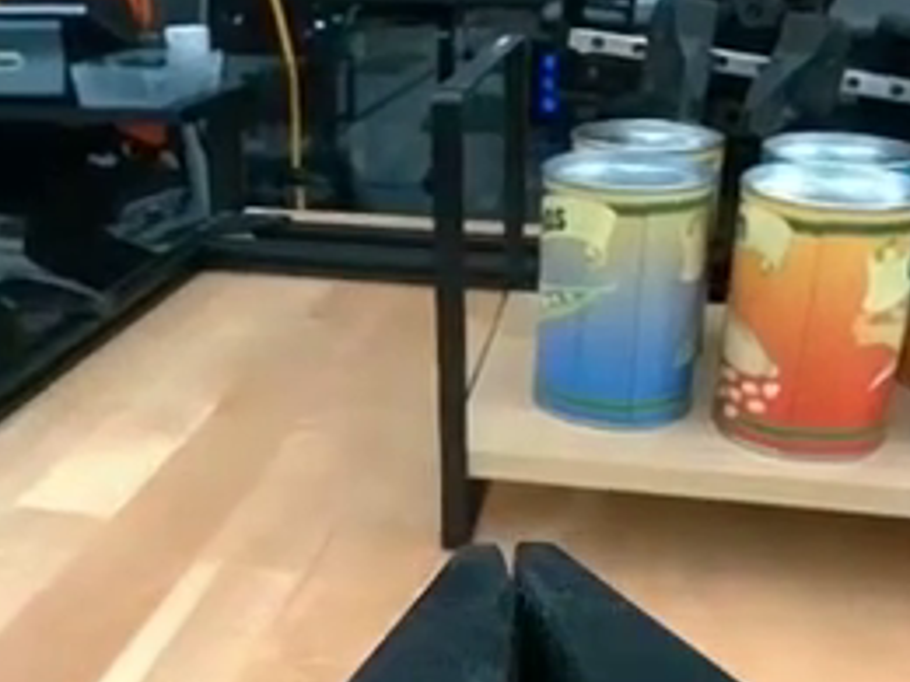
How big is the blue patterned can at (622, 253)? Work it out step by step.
Real size ≈ 10.5 cm
Opposite edges: (610, 424), (629, 159)
Apparent size = √((629 - 610)² + (424 - 159)²) = 266 px
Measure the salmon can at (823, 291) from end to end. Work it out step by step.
Real size ≈ 11.0 cm
Opposite edges: (803, 457), (838, 169)
Apparent size = √((838 - 803)² + (457 - 169)²) = 290 px
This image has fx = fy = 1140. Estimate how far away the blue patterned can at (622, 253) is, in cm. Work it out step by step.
Depth = focal length × real size / apparent size = 1140 × 10.5 / 266 = 45.0 cm
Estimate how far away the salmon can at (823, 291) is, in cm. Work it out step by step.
Depth = focal length × real size / apparent size = 1140 × 11.0 / 290 = 43.2 cm
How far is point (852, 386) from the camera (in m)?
0.430
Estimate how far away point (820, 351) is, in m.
0.424
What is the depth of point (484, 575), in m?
0.097
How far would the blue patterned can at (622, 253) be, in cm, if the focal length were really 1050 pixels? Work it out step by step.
Depth = focal length × real size / apparent size = 1050 × 10.5 / 266 = 41.4 cm
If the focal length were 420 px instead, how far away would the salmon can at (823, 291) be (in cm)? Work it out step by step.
Depth = focal length × real size / apparent size = 420 × 11.0 / 290 = 15.9 cm
